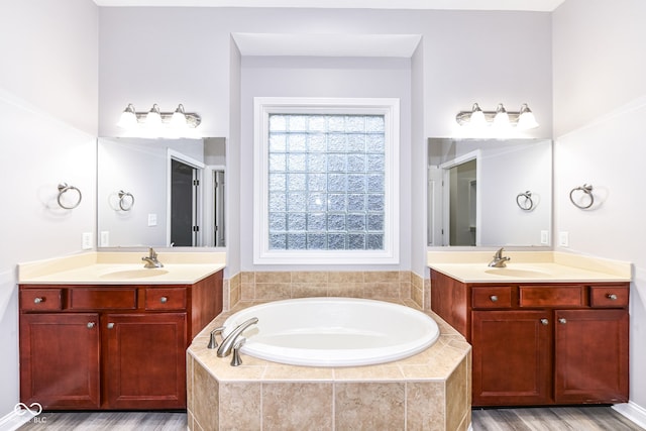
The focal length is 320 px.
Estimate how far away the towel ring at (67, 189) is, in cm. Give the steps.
Endpoints: (66, 183), (66, 210)
Physical size: about 17.6 cm
Size in the image = 210 - 183 = 27 px
Depth = focal length * physical size / size in the image = 320 * 17.6 / 27 = 208.6 cm
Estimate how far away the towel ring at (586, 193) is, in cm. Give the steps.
Endpoints: (584, 184), (584, 210)
Physical size: about 18.1 cm
Size in the image = 210 - 184 = 26 px
Depth = focal length * physical size / size in the image = 320 * 18.1 / 26 = 222.8 cm
